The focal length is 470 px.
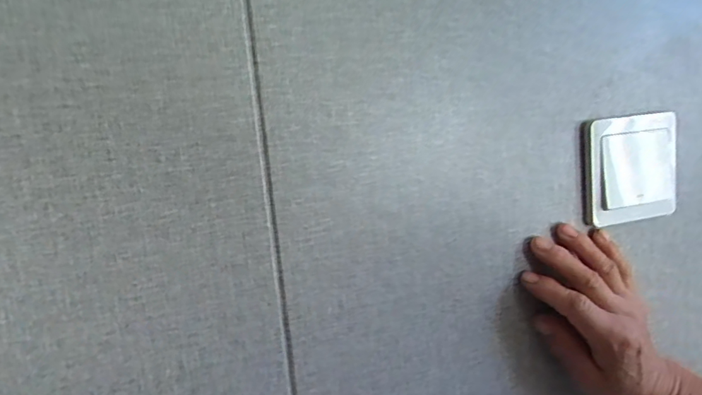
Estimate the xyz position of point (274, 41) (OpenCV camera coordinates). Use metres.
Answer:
(-0.049, -0.099, 0.299)

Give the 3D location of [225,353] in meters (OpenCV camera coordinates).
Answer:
(-0.083, 0.103, 0.310)

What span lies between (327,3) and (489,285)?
23.9 centimetres

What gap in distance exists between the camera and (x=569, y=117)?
37.5cm

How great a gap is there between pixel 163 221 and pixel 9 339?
0.350 feet

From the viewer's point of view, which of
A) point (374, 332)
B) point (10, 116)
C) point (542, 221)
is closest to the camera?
point (10, 116)

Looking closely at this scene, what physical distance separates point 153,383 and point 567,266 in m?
0.302

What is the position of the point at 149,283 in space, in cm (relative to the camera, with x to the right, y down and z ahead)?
(-12.5, 5.3, 29.0)

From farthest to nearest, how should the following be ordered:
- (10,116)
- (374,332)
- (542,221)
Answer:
(542,221) → (374,332) → (10,116)

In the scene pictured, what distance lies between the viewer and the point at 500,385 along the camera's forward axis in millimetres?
379

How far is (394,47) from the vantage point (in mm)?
323

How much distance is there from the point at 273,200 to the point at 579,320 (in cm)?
24.1

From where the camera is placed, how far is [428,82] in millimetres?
335

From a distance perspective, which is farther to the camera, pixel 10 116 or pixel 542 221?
pixel 542 221

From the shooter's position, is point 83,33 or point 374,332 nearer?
point 83,33

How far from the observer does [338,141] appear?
317 mm

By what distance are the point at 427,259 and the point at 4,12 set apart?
0.300m

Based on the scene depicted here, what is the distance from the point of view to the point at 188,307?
0.979ft

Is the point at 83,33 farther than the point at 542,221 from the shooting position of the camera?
No

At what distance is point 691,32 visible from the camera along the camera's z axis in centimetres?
40.9

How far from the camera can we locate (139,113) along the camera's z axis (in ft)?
0.918

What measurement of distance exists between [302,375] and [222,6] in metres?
0.249

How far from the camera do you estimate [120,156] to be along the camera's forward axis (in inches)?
10.94
